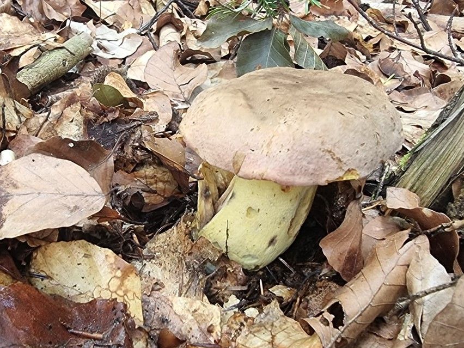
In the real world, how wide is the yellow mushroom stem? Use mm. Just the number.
50
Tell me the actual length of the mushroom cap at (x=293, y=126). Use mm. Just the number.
109
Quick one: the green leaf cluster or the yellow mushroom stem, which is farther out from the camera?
green leaf cluster
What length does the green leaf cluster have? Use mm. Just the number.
110
